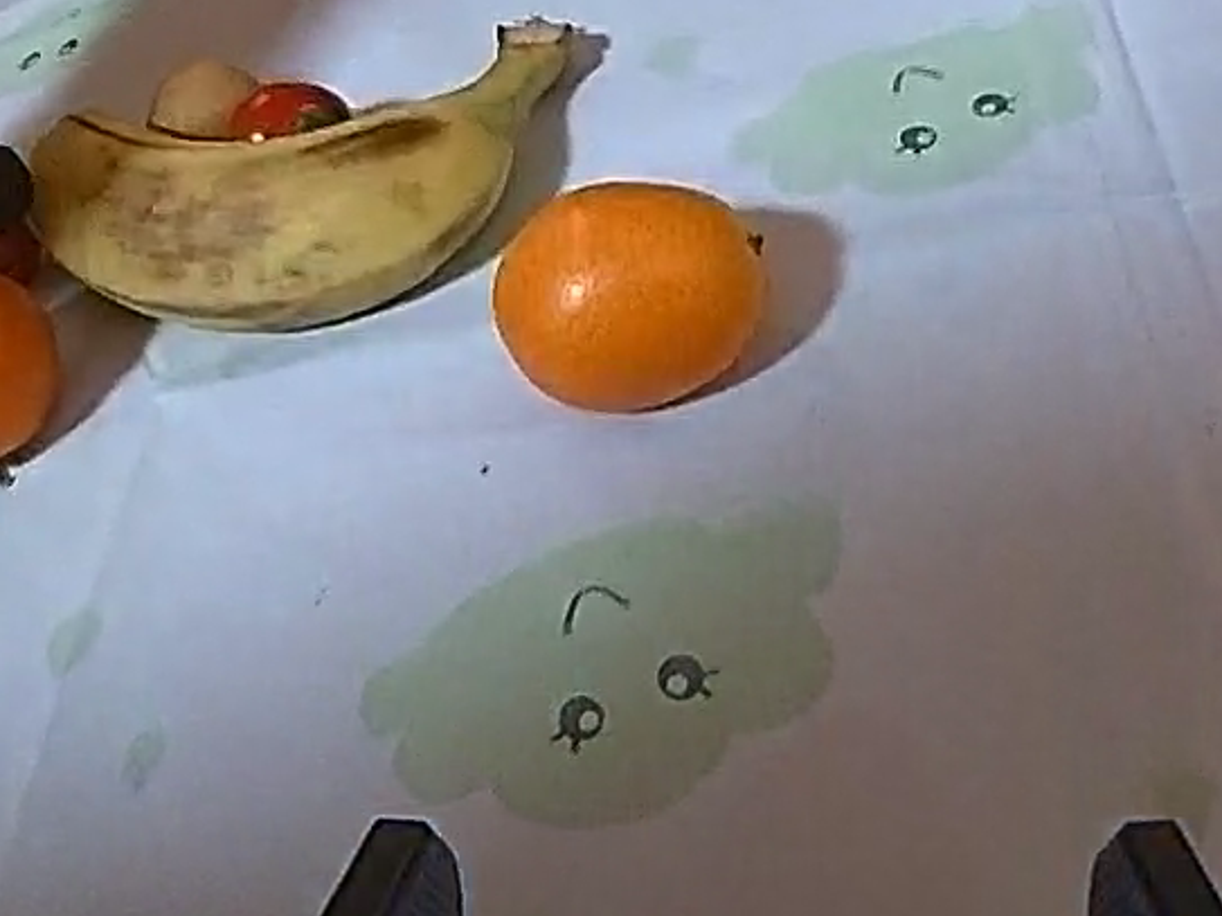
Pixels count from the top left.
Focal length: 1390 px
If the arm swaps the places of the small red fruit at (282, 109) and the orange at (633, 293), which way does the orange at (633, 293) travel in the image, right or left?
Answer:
left
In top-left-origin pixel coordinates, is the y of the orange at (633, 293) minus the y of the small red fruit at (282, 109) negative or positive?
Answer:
positive
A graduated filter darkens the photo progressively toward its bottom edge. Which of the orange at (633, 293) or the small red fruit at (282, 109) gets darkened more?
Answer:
the orange
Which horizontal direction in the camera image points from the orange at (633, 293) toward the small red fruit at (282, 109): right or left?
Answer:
left
